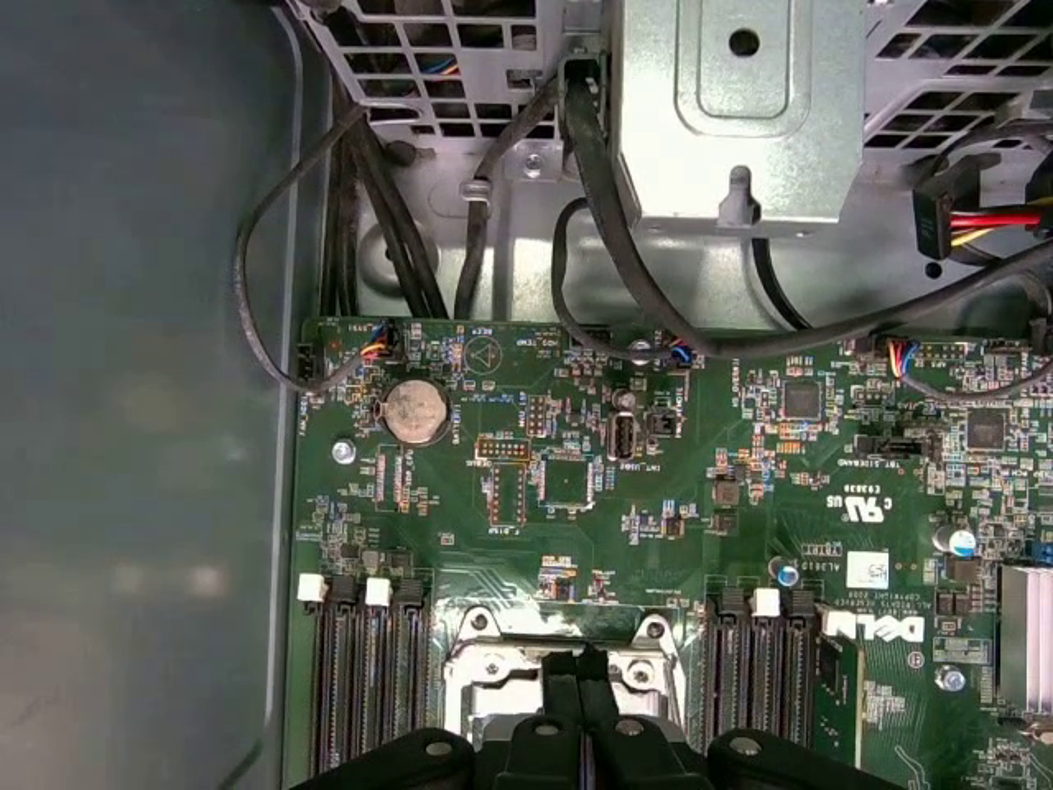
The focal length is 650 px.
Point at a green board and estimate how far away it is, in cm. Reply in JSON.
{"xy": [517, 517], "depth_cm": 20.9}
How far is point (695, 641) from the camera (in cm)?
20.5
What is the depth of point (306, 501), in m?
0.21
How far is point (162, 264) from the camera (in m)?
0.14
